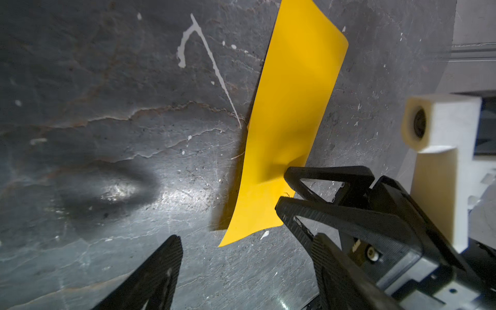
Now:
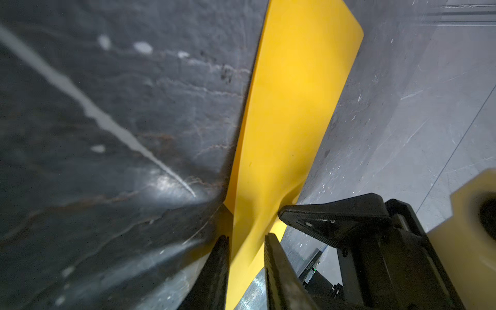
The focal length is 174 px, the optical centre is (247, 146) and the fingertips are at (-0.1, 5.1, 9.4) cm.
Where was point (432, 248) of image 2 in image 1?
[411, 197]
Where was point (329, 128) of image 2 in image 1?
[328, 118]
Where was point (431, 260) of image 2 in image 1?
[410, 203]
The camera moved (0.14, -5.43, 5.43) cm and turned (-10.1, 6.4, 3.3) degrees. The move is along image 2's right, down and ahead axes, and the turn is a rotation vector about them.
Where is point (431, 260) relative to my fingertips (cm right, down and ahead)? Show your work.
In image 1: (410, 203)
Lens distortion: small
Corrected for the turn = (410, 203) rotated by (10.1, -6.4, -3.3) degrees = (374, 159)
Parallax in y = 159 - 260 = -101 px
Pixels from centre = 159 - 146 = 13 px
Depth = (focal length * move down - pixels from centre * move ahead) / parallax = (174 * (-5.43) - 13 * 5.43) / (-101) = (-944.82 - 70.59) / (-101) = -1015.41 / (-101) = 10.1 cm
Right of the camera ≈ 10.8 cm
Down from the camera ≈ 6.2 cm
Offset = (right, down, depth) - fingertips = (10.8, 6.2, 10.1) - (-0.1, 5.1, 9.4) = (10.9, 1.1, 0.7) cm
Would the fingertips close on that exact spot? no
